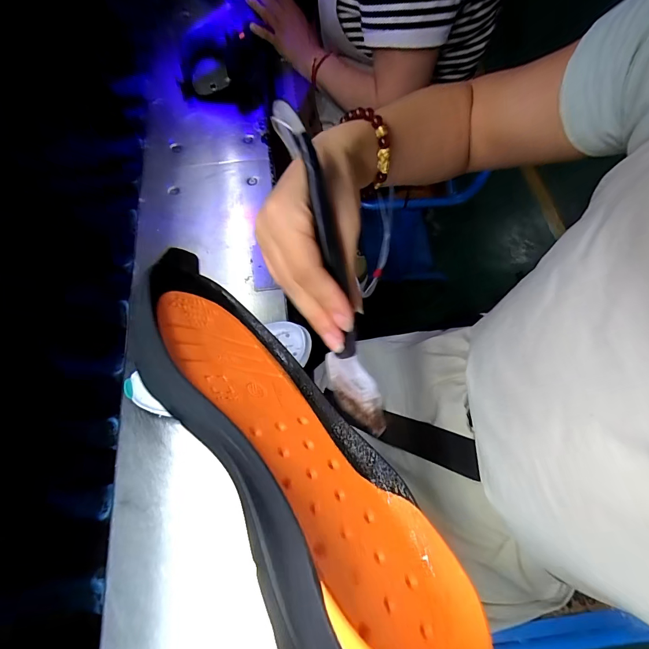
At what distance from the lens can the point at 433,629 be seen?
180 mm

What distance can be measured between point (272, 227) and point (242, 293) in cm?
36.3

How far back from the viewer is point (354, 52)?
1.939ft

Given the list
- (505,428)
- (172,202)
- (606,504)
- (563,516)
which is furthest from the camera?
(172,202)

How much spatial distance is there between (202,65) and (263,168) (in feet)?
0.583

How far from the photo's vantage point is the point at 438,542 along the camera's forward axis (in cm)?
20.7

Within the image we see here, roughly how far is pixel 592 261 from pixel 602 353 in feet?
0.146

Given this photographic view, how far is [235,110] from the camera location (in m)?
0.663

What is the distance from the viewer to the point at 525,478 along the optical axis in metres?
0.207

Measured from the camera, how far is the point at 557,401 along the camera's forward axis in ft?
0.598

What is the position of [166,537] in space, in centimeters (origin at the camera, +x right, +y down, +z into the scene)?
(-18.4, 24.7, 42.0)

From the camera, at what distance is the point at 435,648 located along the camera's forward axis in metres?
0.173

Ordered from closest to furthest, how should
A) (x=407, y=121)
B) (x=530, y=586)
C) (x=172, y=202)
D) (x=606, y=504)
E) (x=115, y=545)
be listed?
(x=606, y=504), (x=407, y=121), (x=530, y=586), (x=115, y=545), (x=172, y=202)

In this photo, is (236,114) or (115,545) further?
(236,114)

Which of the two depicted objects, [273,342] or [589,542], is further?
[273,342]

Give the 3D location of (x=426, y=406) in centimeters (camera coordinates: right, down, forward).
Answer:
(10.1, 8.2, 35.7)

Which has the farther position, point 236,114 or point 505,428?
point 236,114

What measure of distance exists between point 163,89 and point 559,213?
4.179 feet

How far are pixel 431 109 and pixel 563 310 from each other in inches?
7.52

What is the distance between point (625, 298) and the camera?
5.94 inches

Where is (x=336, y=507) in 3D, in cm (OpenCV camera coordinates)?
(0.7, 10.7, 21.1)

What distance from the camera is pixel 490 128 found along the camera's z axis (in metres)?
0.290

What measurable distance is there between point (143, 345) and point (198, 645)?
0.363 meters
